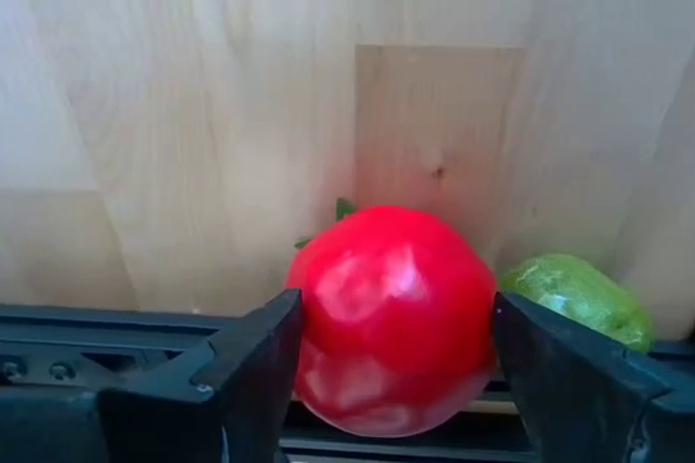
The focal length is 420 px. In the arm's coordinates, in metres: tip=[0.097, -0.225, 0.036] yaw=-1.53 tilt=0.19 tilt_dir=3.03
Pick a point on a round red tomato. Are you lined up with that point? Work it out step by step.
Round red tomato: at (391, 319)
Spot straight below the gripper: (385, 308)
Gap right in the picture ≈ 0.001 m
Gap up in the picture ≈ 0.003 m
Picture right, in the arm's axes = (cos(yaw), sin(yaw)) = (cos(-1.53), sin(-1.53)) = (0.041, -0.999)
Picture up, in the arm's axes = (-sin(yaw), cos(yaw)) = (0.999, 0.041)
Move = gap right × picture right + gap up × picture up = 0.001 × (0.041, -0.999) + 0.003 × (0.999, 0.041) = (0.003, -0.001) m
New position = tip + move = (0.097, -0.225) + (0.003, -0.001) = (0.100, -0.226) m
Length of the move = √(0.003² + (-0.001)²) = 0.003 m
Lined up (within 0.02 m)? 0.003 < 0.02, so yes
